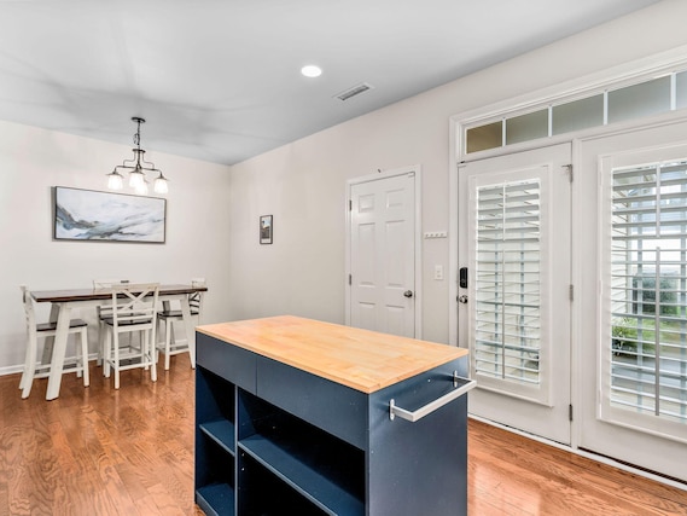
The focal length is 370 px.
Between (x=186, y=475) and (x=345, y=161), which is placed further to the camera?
(x=345, y=161)

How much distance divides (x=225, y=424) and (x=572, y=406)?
83.4 inches

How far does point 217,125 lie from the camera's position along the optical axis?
3924mm

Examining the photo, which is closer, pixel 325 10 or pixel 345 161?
pixel 325 10

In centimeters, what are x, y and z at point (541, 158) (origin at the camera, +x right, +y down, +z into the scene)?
(133, -67, 251)

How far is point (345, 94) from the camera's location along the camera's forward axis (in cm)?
323

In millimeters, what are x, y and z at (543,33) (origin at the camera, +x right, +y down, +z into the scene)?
(1261, -1414, 2345)

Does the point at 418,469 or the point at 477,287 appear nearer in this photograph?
the point at 418,469

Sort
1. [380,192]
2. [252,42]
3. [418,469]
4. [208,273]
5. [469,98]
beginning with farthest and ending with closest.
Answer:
[208,273] > [380,192] > [469,98] > [252,42] > [418,469]

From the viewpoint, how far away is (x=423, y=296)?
318 cm

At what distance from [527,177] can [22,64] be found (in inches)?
145

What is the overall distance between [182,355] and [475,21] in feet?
15.0

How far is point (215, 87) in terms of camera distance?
3.07m

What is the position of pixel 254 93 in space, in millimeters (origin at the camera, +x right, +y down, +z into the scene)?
(-776, -1422, 3204)

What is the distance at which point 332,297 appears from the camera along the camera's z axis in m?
4.03

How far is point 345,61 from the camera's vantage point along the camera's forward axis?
8.78 feet

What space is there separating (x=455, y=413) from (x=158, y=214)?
4613mm

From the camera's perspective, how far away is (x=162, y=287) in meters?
4.49

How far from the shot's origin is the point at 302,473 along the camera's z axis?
140 centimetres

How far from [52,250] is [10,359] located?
47.0 inches

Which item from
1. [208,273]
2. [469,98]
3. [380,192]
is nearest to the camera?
[469,98]

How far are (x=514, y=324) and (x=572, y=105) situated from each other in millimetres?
1492

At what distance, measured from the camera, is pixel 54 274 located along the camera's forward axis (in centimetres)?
409
